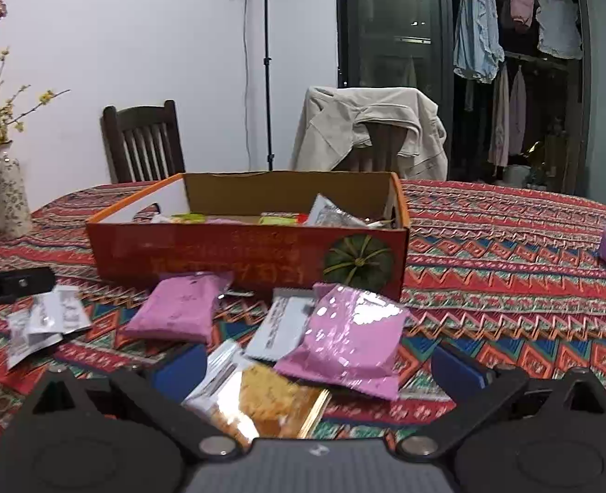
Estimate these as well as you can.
Next: pixel (133,217) or the beige jacket at (361,129), which is closer to the camera? Pixel (133,217)
Looking at this photo, is the shiny pink packet at (347,341) or pixel (89,189) farther from where the picture was taken? Pixel (89,189)
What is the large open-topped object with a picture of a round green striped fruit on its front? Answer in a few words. A cardboard box
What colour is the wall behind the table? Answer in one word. White
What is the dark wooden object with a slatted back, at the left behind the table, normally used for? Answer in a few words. Sitting on
Give me the depth of pixel (269,390). A rough figure will do. 0.17 m
